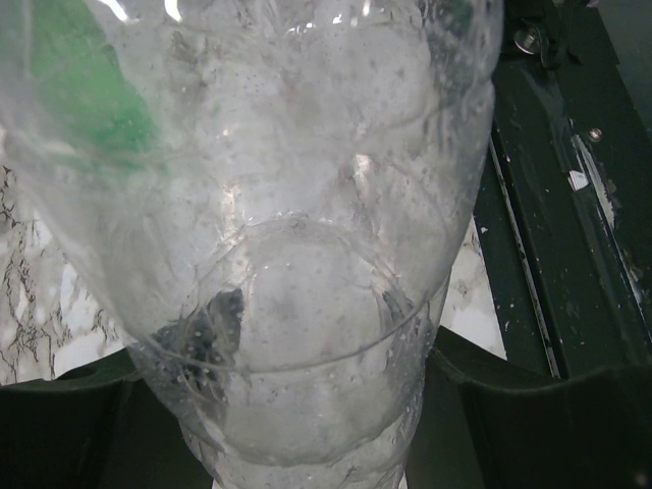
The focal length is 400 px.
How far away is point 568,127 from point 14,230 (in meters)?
0.41

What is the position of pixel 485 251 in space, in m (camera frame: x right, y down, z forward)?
(0.111, 0.001, 0.281)

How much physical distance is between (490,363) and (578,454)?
4.3cm

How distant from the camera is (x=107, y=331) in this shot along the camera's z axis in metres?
0.24

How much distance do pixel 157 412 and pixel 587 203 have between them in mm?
321

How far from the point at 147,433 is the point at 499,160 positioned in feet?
1.01

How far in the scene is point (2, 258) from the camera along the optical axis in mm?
251

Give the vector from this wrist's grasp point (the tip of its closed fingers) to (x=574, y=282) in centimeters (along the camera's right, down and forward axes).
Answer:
(17.6, 0.4, 12.5)

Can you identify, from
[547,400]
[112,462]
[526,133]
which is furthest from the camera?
[526,133]

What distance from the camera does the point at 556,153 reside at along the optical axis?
0.31 metres

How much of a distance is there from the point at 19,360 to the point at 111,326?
2.09 inches

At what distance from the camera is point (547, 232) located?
11.28 inches

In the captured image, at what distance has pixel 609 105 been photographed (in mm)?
323

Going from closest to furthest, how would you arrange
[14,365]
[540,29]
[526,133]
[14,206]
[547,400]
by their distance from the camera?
[547,400]
[14,365]
[14,206]
[526,133]
[540,29]

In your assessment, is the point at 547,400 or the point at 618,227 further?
the point at 618,227

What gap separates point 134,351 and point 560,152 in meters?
0.33

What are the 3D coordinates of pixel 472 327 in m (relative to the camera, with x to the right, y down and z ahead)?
(0.093, 0.050, 0.257)

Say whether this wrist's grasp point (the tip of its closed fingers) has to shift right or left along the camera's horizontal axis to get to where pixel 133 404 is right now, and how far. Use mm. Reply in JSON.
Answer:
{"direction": "left", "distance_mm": 27}

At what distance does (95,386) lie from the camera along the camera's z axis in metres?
0.06

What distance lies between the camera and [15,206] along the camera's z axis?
0.26 m

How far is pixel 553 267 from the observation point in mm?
278

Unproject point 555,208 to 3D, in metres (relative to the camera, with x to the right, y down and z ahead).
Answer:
(0.168, -0.030, 0.293)

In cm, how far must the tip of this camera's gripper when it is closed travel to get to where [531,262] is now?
20.1

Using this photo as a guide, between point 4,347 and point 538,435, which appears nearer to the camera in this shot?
point 538,435

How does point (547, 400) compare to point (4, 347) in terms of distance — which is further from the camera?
point (4, 347)

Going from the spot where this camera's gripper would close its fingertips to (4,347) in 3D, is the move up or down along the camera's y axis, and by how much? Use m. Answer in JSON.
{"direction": "down", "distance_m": 0.039}

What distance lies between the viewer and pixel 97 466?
62 mm
